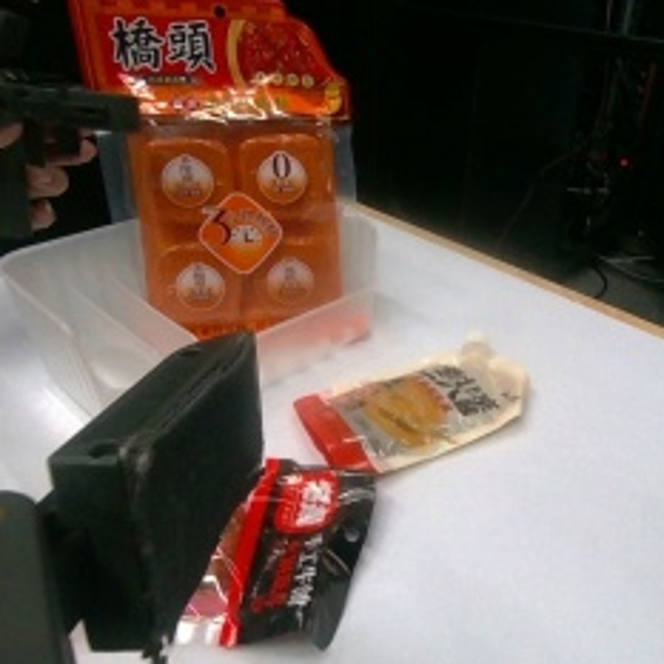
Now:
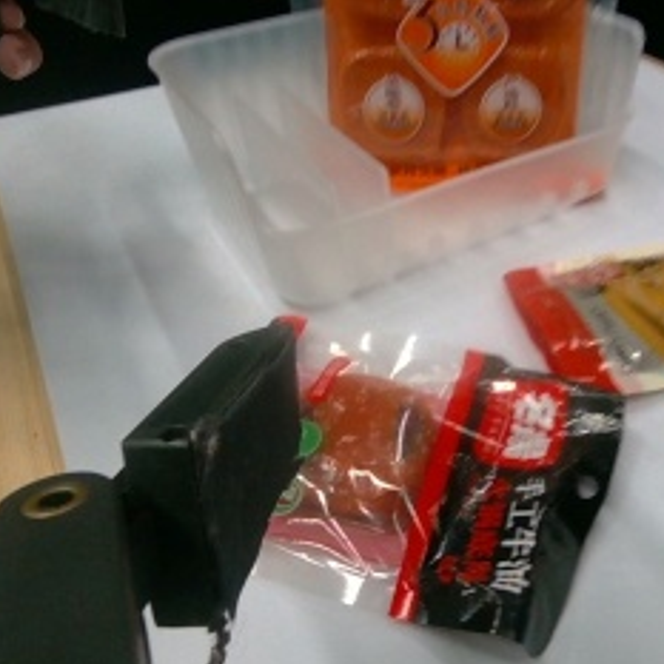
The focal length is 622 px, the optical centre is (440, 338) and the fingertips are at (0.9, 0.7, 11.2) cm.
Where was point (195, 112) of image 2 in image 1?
[33, 301]
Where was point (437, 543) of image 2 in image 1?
[250, 588]
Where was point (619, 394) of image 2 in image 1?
[376, 473]
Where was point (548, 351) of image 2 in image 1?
[326, 451]
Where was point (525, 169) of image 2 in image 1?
[305, 323]
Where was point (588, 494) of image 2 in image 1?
[352, 538]
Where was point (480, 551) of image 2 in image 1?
[280, 587]
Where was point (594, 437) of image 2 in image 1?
[359, 503]
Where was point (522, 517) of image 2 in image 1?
[307, 559]
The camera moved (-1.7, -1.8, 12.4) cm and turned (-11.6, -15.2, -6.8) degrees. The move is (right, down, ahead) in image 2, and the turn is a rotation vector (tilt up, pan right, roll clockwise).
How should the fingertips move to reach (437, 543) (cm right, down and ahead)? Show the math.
Match in image 1: (250, 588)
Lens distortion: small
Corrected for the turn = (250, 588) rotated by (11.6, 15.2, 6.8) degrees = (408, 431)
Parallax in y = 431 - 543 = -112 px
Pixels from centre = 431 - 338 = 93 px
Depth = (focal length * move down - pixels from centre * move ahead) / parallax = (622 * (-1.8) - 93 * 12.4) / (-112) = (-1119.6 - 1153.2) / (-112) = -2272.8 / (-112) = 20.3 cm
Right of the camera = (x - centre x) * depth / focal length = (437 - 440) * 20.3 / 622 = -0.1 cm
Down from the camera = (y - centre y) * depth / focal length = (543 - 338) * 20.3 / 622 = 6.7 cm
From the fingertips = (right, down, depth) - fingertips = (-0.1, 6.7, 20.3) - (0.9, 0.7, 11.2) = (-1.0, 6.0, 9.1) cm
Would closing now pinch that exact spot? no
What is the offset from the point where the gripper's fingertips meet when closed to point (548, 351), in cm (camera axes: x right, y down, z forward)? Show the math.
Match in image 1: (326, 451)
Lens distortion: small
Corrected for the turn = (326, 451) rotated by (11.6, 15.2, 6.8) degrees = (488, 319)
Parallax in x = 488 - 548 = -60 px
Pixels from centre = 488 - 440 = 48 px
Depth = (focal length * move right - pixels from centre * move ahead) / parallax = (622 * (-1.7) - 48 * 12.4) / (-60) = (-1057.4 - 595.2) / (-60) = -1652.6 / (-60) = 27.5 cm
Right of the camera = (x - centre x) * depth / focal length = (548 - 440) * 27.5 / 622 = 4.8 cm
Down from the camera = (y - centre y) * depth / focal length = (351 - 338) * 27.5 / 622 = 0.6 cm
From the fingertips = (right, down, depth) - fingertips = (4.8, 0.6, 27.5) - (0.9, 0.7, 11.2) = (3.9, -0.1, 16.3) cm
Would closing now pinch that exact spot? no
